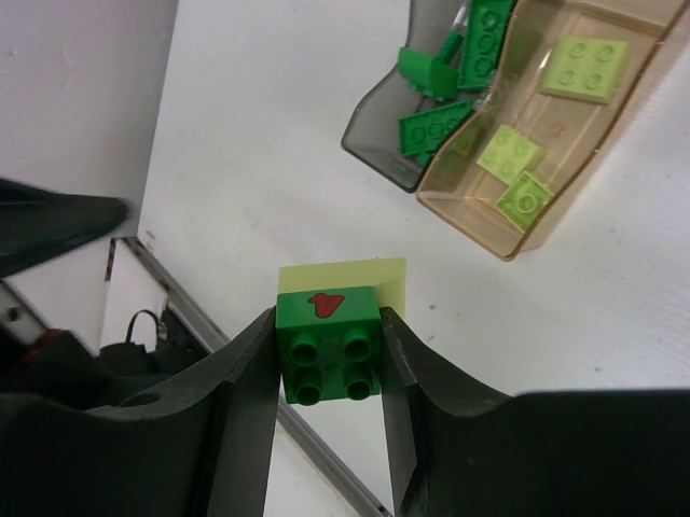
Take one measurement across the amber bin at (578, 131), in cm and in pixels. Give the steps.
Real size: about 8.9 cm
Opposite edges: (500, 64), (614, 143)
Size in the image = sqrt((614 - 500)^2 + (143 - 64)^2) = 139 px
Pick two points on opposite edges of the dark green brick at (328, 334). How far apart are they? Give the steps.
Real size: about 3.5 cm
Opposite edges: (324, 290), (336, 398)
Size in the image = sqrt((336 - 324)^2 + (398 - 290)^2) = 109 px
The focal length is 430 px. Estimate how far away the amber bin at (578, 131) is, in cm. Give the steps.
Distance from the camera = focal length * real size / size in the image = 430 * 8.9 / 139 = 27.5 cm
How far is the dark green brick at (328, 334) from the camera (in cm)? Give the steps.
Distance from the camera = focal length * real size / size in the image = 430 * 3.5 / 109 = 13.8 cm
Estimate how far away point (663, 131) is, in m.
0.252
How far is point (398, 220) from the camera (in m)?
0.380
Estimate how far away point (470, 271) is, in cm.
33.9
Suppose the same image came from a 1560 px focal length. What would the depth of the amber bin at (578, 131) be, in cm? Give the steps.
Distance from the camera = focal length * real size / size in the image = 1560 * 8.9 / 139 = 99.9 cm
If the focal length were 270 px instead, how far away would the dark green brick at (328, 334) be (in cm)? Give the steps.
Distance from the camera = focal length * real size / size in the image = 270 * 3.5 / 109 = 8.7 cm
